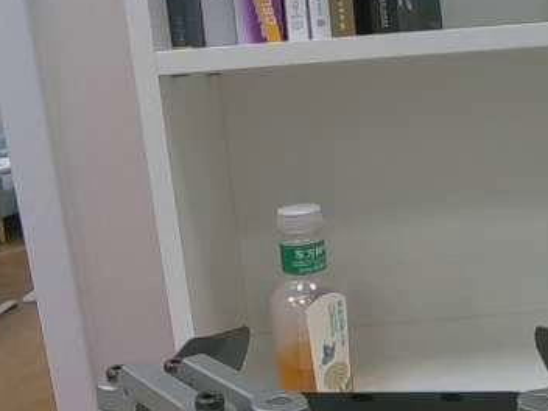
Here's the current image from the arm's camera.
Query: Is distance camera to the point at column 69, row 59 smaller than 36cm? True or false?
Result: False
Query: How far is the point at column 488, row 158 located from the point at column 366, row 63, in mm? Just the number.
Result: 184
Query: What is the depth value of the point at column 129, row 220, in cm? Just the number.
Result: 77.9
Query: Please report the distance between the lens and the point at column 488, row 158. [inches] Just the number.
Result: 27.9
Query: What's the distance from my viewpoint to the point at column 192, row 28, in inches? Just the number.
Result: 21.6
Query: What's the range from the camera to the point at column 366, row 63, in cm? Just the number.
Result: 70.3
